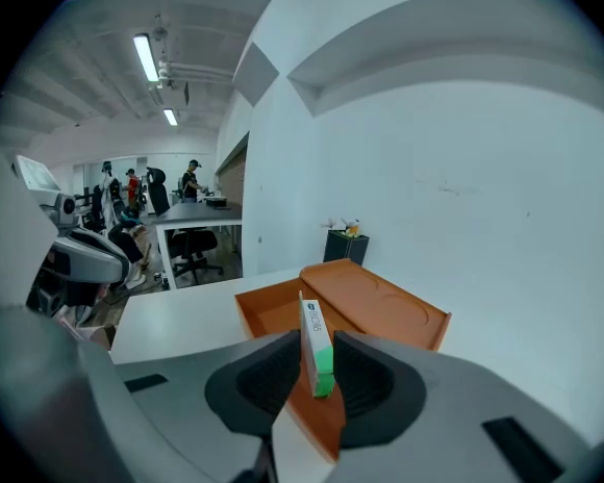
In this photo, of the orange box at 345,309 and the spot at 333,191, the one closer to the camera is the orange box at 345,309.
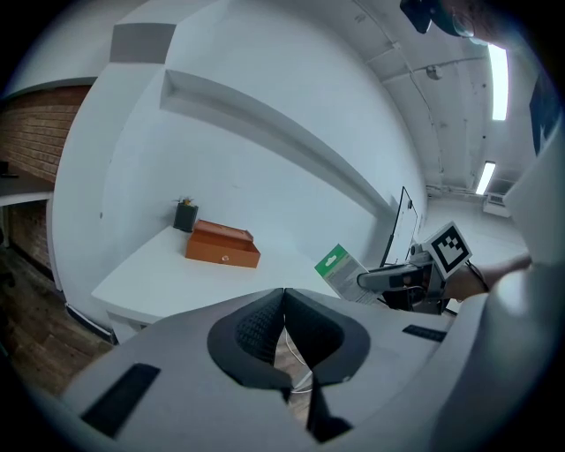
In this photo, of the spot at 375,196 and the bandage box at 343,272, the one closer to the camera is the bandage box at 343,272.
